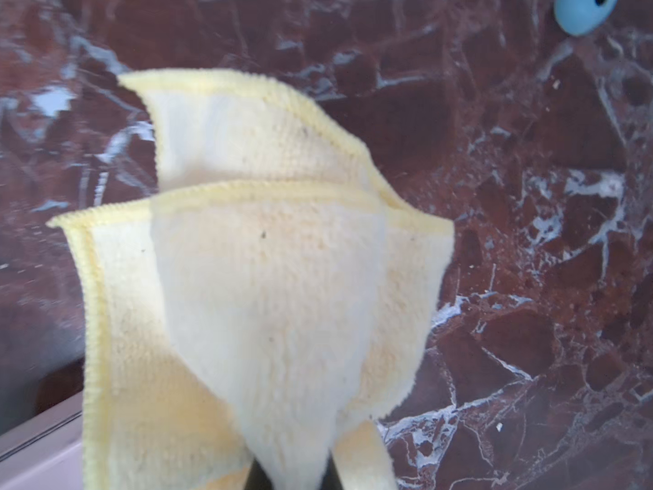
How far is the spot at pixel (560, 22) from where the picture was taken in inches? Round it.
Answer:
9 in.
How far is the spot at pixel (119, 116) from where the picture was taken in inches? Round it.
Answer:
7 in.
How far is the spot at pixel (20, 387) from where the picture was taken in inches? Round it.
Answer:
7 in.
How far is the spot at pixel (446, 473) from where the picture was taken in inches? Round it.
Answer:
11 in.
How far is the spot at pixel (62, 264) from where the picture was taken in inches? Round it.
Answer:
7 in.
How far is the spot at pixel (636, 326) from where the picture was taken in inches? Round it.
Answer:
12 in.
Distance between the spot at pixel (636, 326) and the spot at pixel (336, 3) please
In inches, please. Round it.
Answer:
14 in.
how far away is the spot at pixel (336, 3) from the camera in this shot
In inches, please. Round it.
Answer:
8 in.
